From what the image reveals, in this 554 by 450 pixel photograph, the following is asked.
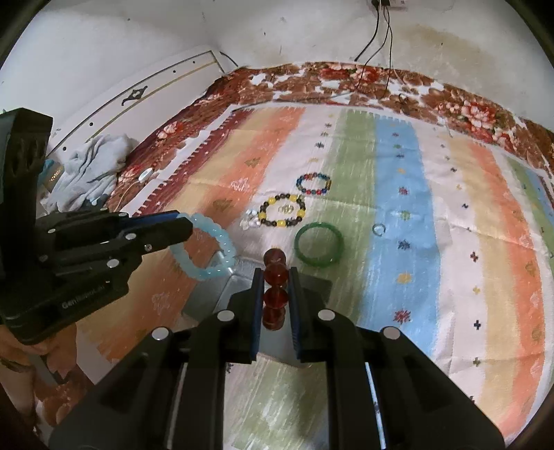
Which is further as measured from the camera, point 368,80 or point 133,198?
point 368,80

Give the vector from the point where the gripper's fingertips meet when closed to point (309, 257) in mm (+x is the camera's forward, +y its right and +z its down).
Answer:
(172, 45, 11)

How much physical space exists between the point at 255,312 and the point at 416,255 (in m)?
0.28

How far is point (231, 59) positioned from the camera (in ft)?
3.20

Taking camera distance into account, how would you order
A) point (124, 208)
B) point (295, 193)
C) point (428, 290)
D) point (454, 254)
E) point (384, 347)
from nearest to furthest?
point (384, 347) < point (428, 290) < point (454, 254) < point (295, 193) < point (124, 208)

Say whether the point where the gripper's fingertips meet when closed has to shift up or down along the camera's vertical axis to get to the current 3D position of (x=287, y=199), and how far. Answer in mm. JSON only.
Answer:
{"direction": "up", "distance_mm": 81}

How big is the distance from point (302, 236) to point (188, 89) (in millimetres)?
1004

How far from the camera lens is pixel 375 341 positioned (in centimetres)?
6.6

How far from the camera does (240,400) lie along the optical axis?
183mm

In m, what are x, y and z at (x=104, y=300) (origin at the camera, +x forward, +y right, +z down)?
(0.072, -0.083, 0.037)

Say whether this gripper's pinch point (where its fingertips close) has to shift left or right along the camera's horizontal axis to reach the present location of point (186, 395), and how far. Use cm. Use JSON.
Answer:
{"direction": "left", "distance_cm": 2.6}

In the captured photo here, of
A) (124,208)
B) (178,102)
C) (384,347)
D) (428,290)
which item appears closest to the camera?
(384,347)

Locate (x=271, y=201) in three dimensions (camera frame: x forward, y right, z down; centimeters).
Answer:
(38.1, -0.9, -4.0)

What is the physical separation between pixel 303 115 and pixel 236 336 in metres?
0.64

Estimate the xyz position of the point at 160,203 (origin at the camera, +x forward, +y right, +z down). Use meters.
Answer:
(0.428, -0.263, -0.047)

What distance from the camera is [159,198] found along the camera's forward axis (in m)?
0.44

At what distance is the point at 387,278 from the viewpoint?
256mm

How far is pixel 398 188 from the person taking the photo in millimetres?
353

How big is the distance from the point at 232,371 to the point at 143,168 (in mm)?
596

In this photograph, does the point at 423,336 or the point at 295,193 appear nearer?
the point at 423,336

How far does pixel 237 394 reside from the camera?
188 mm

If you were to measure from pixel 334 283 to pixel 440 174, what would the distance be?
1.162ft

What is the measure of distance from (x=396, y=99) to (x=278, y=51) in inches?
26.71

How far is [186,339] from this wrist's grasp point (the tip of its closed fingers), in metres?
0.07

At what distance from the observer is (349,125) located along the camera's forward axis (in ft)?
1.70

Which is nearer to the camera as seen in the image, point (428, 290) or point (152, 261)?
point (428, 290)

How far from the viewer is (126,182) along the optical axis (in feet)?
1.65
